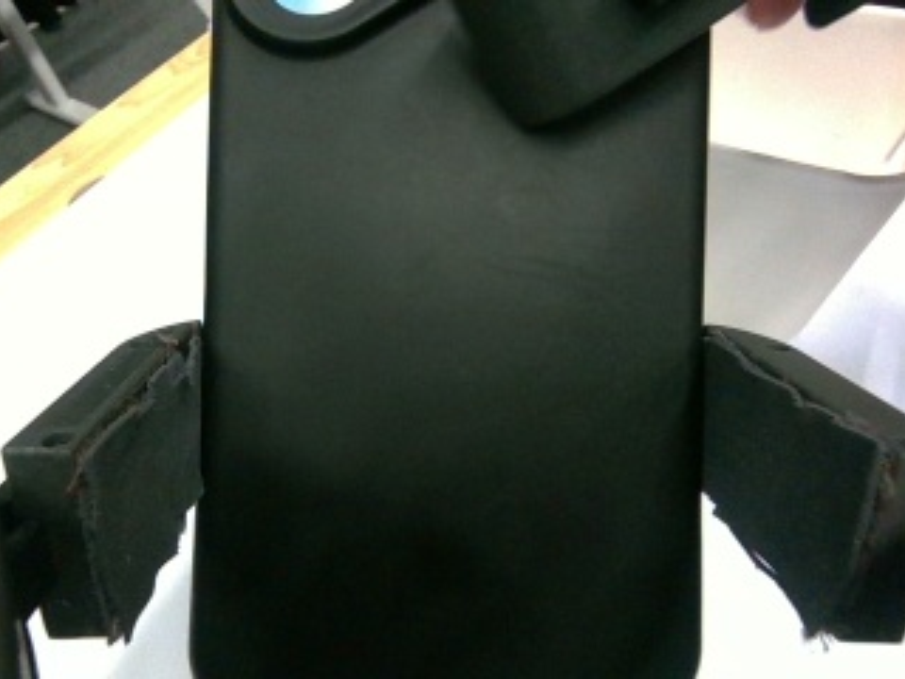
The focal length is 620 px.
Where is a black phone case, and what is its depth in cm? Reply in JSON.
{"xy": [445, 530], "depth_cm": 8.2}
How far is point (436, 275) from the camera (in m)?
0.084
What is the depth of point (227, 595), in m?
0.082
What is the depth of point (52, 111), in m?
1.632
